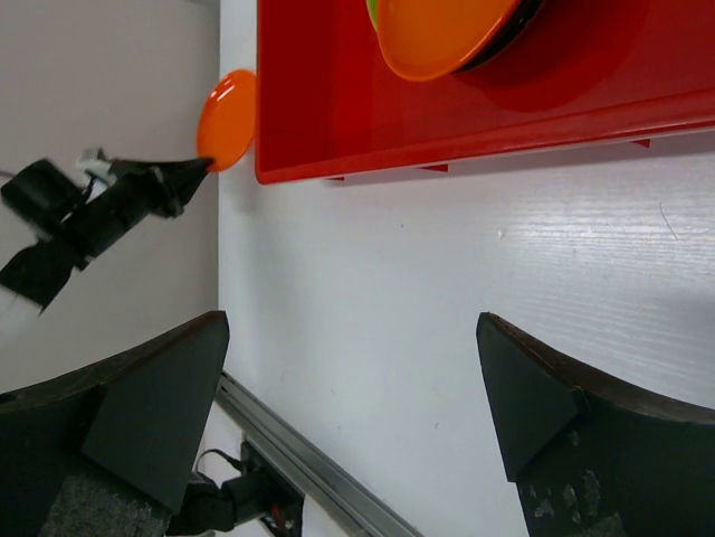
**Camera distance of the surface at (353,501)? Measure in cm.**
48.1 cm

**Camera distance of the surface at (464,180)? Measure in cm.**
34.5 cm

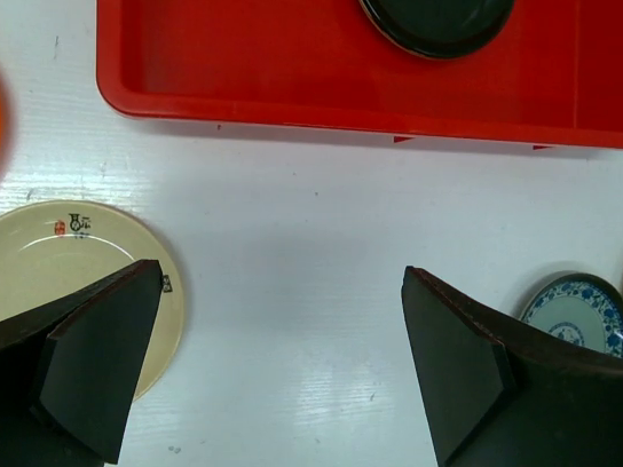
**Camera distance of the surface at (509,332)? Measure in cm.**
9.0 cm

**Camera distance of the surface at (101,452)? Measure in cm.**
10.7 cm

